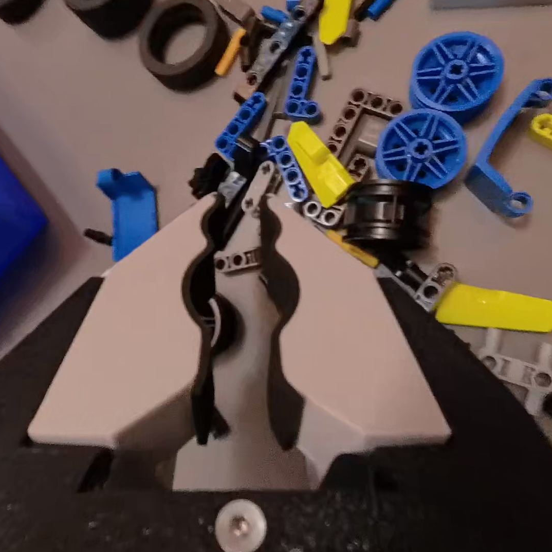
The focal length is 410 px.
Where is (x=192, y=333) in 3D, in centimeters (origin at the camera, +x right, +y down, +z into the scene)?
(-1.7, 1.1, 8.2)

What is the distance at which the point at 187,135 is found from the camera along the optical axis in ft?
0.633

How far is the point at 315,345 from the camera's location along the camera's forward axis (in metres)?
0.082

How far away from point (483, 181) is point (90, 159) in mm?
181

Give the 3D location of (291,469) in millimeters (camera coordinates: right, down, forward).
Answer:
(5, 75, 172)

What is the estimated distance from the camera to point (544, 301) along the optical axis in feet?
0.484

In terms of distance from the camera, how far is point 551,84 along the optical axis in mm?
143

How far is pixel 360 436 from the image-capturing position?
0.068 meters

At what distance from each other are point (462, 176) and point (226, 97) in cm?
10.9

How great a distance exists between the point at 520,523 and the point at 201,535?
41 mm

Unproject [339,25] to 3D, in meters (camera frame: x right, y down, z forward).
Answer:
(0.026, -0.106, 0.168)

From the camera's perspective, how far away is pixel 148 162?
0.197 m

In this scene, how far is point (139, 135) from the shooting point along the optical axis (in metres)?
0.200

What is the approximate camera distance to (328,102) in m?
0.177

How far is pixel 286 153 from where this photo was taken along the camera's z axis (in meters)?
0.172
